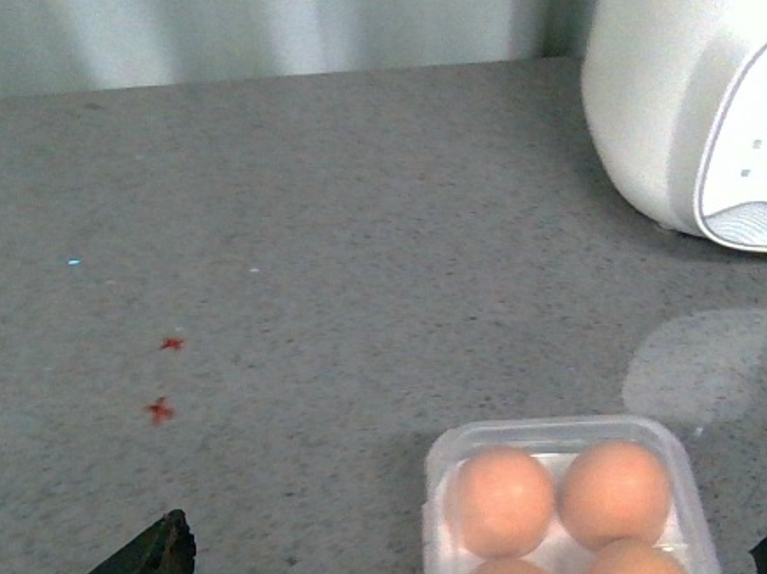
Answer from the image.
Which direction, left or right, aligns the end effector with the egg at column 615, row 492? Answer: right
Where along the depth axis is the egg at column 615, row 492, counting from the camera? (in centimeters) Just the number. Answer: 25.5
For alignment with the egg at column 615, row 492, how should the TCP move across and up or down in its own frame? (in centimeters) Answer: right by 6.6, down by 9.1
